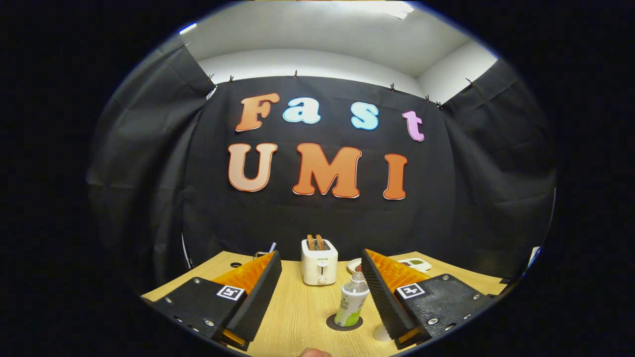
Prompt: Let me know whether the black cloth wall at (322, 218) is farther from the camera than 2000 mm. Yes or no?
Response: No

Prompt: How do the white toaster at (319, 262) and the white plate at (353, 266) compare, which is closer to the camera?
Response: It's the white toaster.

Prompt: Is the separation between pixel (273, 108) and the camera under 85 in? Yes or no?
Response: Yes

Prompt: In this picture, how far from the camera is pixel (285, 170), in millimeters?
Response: 780 mm or so.

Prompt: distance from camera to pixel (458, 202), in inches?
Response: Estimated at 35.6 in.

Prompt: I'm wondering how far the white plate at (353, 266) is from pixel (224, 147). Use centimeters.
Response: Somewhere around 95.5 cm.

